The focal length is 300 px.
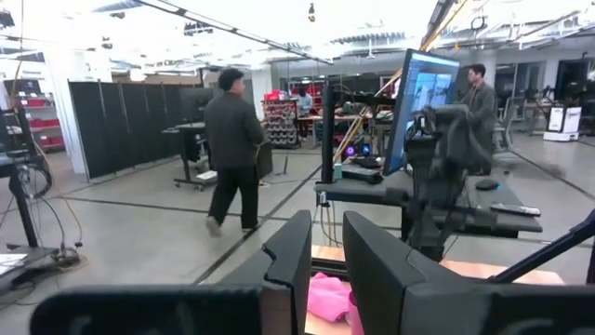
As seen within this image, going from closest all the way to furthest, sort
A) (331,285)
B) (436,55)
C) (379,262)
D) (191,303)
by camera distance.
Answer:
(191,303), (379,262), (331,285), (436,55)

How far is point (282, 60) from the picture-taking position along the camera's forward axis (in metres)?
5.268

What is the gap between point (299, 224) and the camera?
0.298ft

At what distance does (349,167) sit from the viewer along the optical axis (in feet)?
4.599

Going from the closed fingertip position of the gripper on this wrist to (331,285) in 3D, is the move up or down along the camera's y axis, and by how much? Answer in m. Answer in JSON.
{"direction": "down", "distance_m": 0.289}

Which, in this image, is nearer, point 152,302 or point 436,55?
point 152,302

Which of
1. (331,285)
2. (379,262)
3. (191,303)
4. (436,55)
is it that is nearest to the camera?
(191,303)

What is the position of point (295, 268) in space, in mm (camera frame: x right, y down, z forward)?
(-1, 21, 65)

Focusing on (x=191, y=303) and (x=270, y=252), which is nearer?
(x=191, y=303)

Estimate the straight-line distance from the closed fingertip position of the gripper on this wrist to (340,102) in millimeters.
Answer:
1183

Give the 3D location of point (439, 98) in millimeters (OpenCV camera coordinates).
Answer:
(623, -324, 1342)

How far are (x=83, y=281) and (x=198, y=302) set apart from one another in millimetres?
2772

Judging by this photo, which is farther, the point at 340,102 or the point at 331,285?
the point at 340,102

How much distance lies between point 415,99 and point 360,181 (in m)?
0.406

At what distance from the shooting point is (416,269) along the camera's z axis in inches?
2.52

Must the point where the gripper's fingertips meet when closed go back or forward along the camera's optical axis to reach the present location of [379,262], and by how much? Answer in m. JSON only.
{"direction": "back", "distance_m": 0.041}

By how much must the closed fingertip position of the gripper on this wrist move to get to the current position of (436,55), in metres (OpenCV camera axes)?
(0.505, -0.454, 1.021)

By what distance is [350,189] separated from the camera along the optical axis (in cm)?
123.4

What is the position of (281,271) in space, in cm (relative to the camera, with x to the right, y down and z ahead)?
(-0.4, 2.1, 6.3)

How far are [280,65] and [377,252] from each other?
562.4 cm

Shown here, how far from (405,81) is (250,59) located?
479.4 cm

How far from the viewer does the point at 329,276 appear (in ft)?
2.915

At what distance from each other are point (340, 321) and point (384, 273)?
737 mm

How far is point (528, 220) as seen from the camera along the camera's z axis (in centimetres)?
103.6

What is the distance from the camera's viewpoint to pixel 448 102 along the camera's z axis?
1.487 meters

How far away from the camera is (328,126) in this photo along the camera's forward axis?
3.979 feet

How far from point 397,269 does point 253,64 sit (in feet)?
18.593
